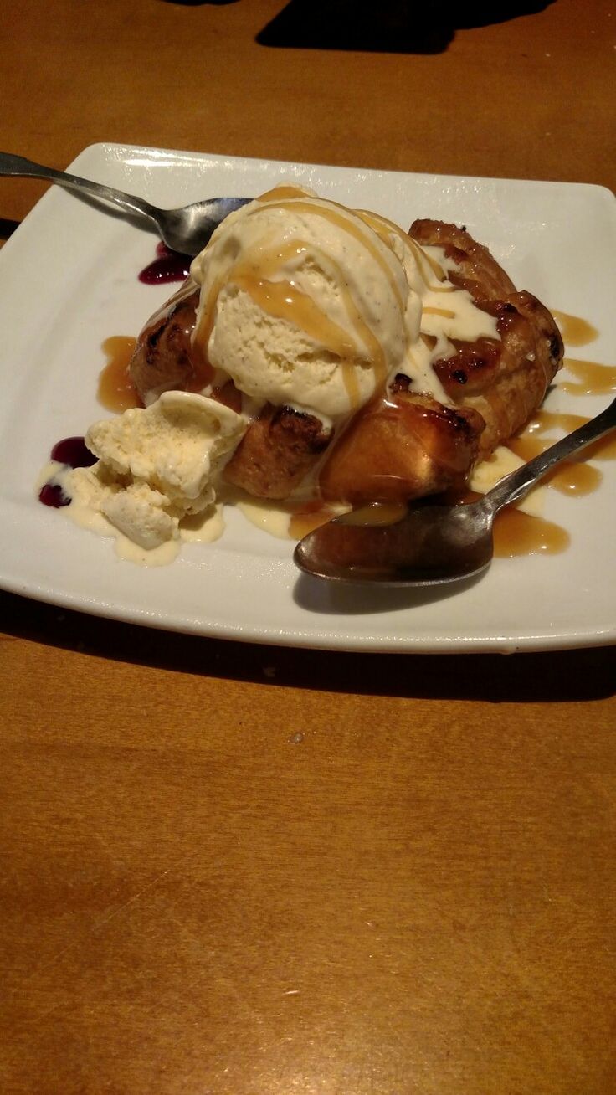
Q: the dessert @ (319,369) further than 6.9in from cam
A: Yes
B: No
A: A
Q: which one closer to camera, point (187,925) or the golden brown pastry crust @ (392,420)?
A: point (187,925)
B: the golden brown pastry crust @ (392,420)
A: A
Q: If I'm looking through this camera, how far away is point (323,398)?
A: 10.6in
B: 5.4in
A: A
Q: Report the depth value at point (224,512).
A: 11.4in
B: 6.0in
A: A
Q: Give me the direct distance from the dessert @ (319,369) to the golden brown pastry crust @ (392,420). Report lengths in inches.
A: 1.1in
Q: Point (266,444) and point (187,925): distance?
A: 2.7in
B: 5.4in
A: B
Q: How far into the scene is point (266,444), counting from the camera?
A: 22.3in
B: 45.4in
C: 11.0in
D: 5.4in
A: C
